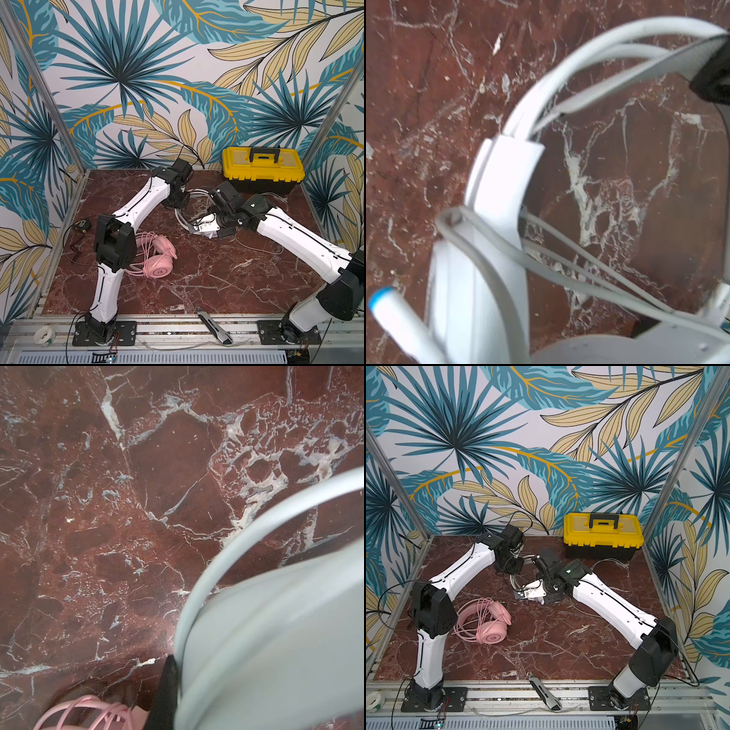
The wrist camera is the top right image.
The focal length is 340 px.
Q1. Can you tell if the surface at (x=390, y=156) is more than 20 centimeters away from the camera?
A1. Yes

